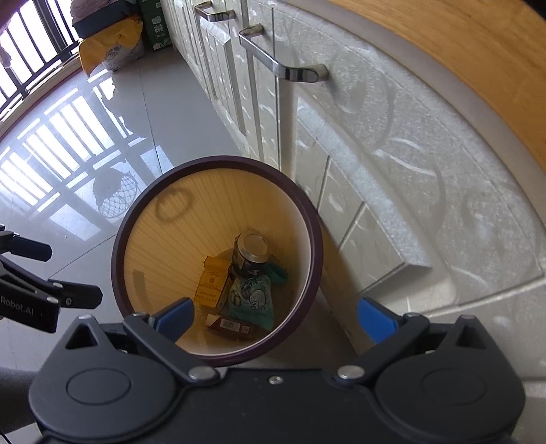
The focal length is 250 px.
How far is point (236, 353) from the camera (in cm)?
22.1
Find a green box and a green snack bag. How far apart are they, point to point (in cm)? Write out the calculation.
Green box: pixel (162, 39), depth: about 89.3 cm
Green snack bag: pixel (249, 302), depth: about 43.4 cm
Difference across the image: about 123.9 cm
Depth difference = 89.3 - 43.4 = 45.9 cm
Straight-line distance = sqrt(difference across the image^2 + depth difference^2) = sqrt(123.9^2 + 45.9^2) = 132.1 cm
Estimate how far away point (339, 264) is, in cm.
28.6
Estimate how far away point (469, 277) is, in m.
0.10
